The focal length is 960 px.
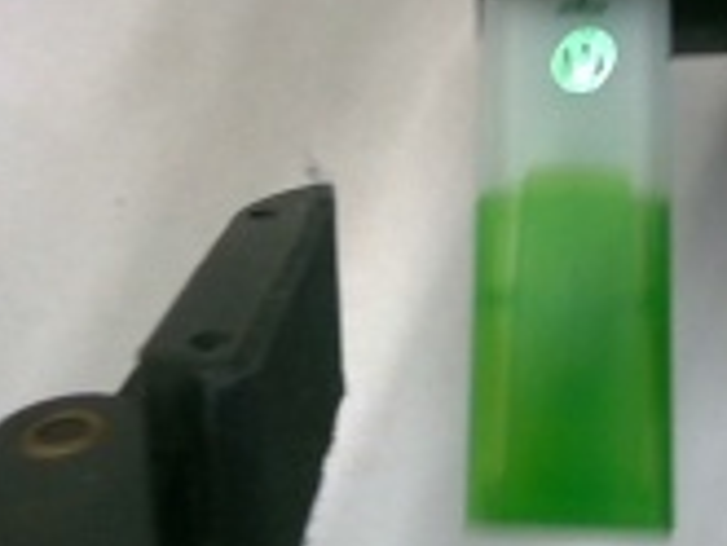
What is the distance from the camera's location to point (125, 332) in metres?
0.187

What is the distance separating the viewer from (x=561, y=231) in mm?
128

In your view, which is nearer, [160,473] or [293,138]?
[160,473]

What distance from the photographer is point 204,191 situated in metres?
0.191

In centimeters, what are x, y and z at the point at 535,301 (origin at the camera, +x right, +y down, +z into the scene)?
(2.3, 0.4, 12.8)

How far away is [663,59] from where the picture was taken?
12.8 centimetres

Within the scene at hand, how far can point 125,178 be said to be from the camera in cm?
19.0

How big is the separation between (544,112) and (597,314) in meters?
0.029

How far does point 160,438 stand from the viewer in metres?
0.077

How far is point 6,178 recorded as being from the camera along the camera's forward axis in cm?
18.7

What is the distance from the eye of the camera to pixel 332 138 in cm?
19.5

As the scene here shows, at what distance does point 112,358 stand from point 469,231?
0.238 ft

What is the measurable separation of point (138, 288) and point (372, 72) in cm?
6.3

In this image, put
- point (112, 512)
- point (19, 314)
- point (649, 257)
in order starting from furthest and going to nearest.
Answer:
point (19, 314), point (649, 257), point (112, 512)

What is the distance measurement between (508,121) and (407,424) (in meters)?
0.080

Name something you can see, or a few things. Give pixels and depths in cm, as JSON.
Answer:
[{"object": "highlighter", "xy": [570, 323], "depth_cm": 12.7}]

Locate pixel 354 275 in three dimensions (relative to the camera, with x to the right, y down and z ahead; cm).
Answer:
(-0.1, 0.0, 19.3)

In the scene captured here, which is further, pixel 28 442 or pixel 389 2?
pixel 389 2
